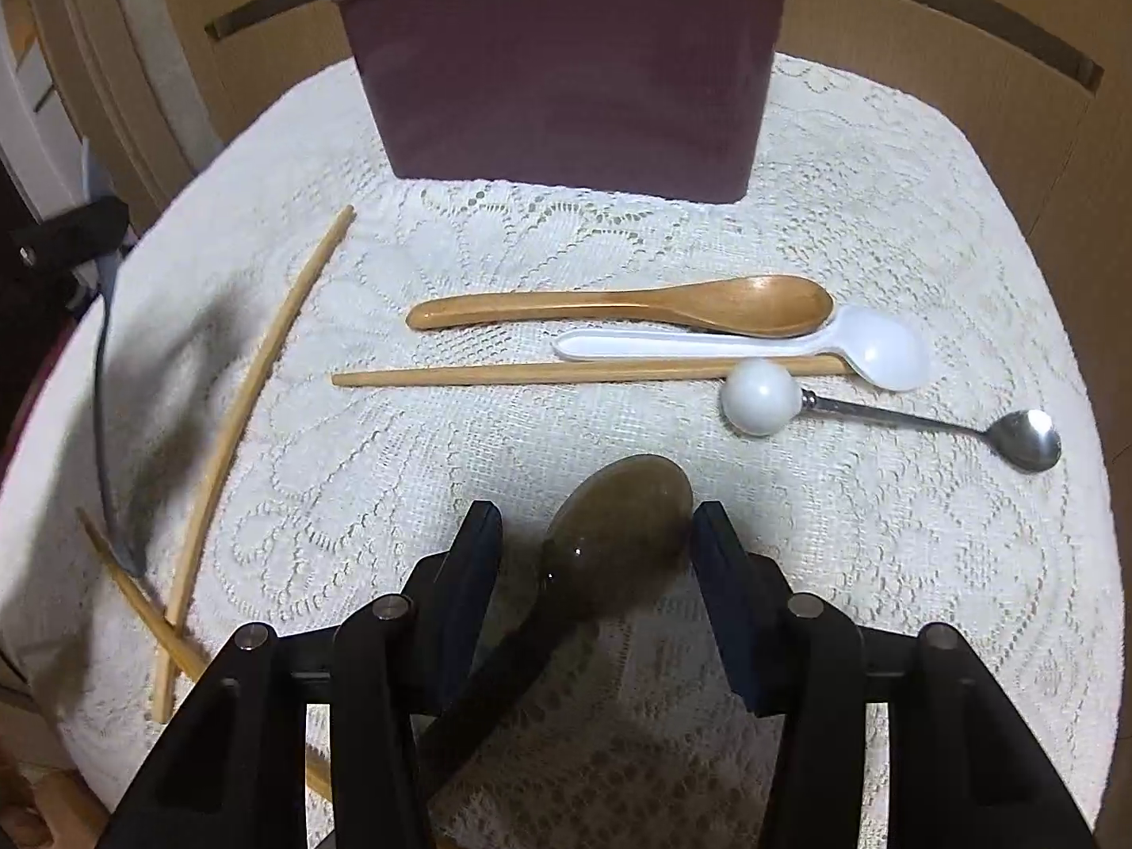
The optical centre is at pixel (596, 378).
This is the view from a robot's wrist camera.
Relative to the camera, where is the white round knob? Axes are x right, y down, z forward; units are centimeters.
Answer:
(4.5, 0.2, 13.0)
